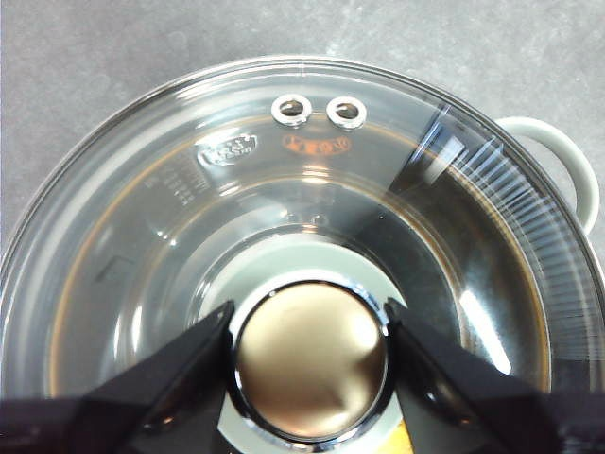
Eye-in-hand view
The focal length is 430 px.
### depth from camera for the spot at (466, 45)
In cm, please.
35.3 cm.

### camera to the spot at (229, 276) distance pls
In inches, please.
5.3 in.

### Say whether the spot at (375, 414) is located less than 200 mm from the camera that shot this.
Yes.

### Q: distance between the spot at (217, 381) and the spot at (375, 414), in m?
0.040 m.

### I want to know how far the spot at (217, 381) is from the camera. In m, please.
0.107 m.

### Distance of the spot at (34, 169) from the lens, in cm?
32.3 cm.

